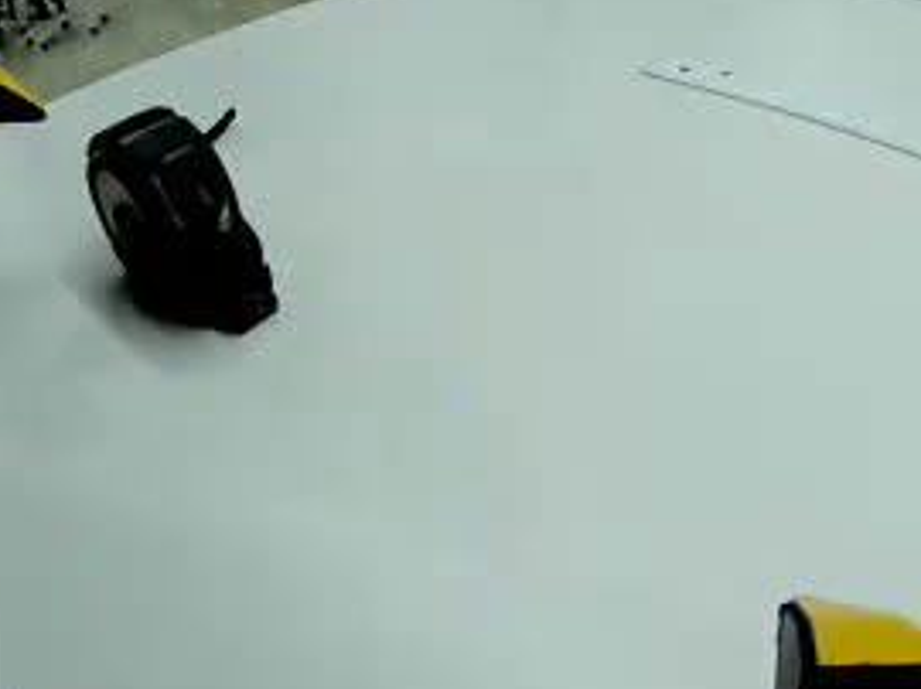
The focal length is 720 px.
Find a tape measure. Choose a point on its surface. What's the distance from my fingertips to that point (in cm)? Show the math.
Where the fingertips would meet: pixel (412, 605), depth ≈ 12.5 cm
Tape measure: pixel (175, 220), depth ≈ 29.9 cm
Ahead = object depth − fingertip depth = 29.9 − 12.5 = 17.4 cm
Right of the fingertips ≈ -9.6 cm
Down from the fingertips ≈ -8.6 cm
Total distance = √(ahead² + right² + down²) = √(17.4² + (-9.6)² + (-8.6)²) = 21.7 cm
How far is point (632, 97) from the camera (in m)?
0.48
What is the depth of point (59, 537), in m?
0.23
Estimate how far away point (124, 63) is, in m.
3.32
